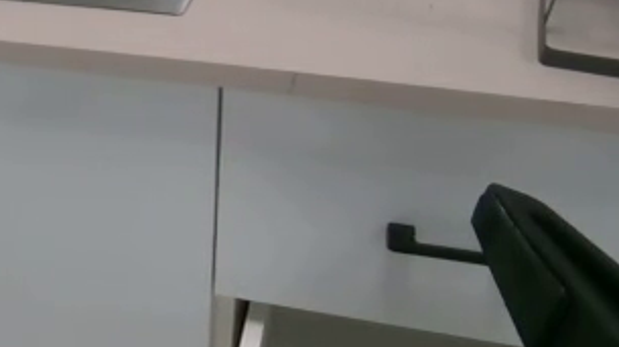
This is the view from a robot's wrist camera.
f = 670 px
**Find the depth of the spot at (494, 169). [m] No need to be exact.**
Close to 0.50 m.

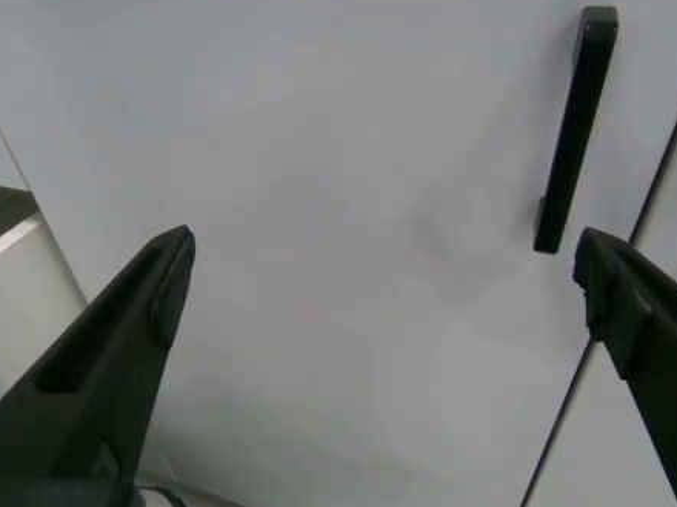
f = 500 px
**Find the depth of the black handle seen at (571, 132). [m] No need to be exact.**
Close to 0.18 m.

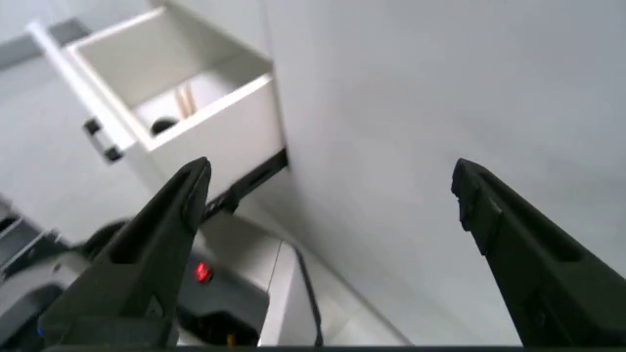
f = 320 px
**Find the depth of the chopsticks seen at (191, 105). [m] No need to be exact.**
Close to 0.61 m.

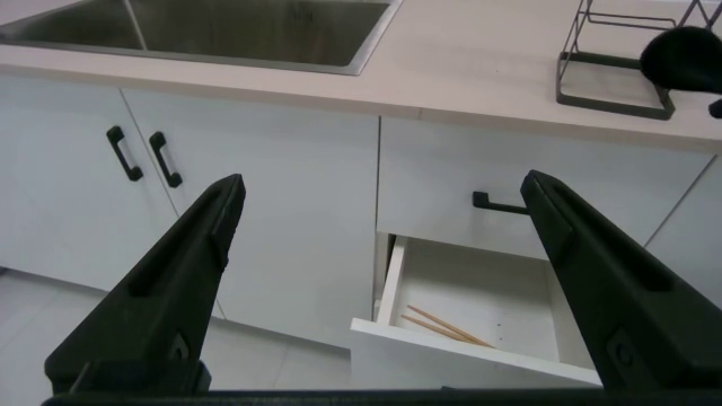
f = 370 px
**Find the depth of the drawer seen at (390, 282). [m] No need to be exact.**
Close to 0.59 m.

